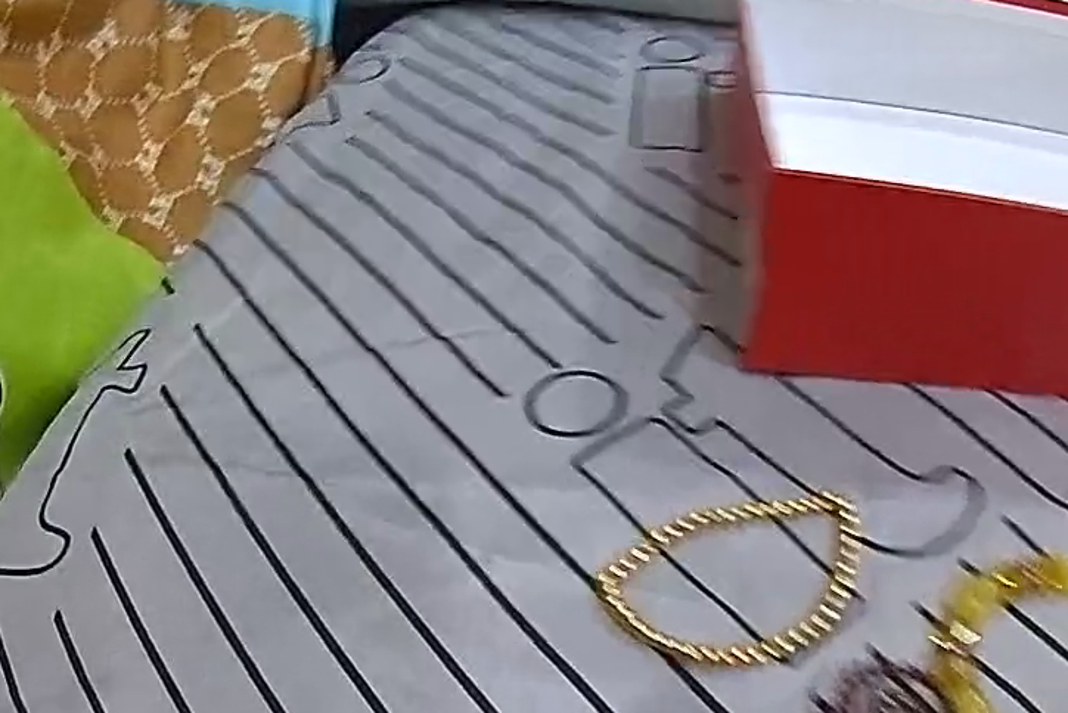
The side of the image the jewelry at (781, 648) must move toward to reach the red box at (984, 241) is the right.
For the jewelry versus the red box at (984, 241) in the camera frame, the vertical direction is down.
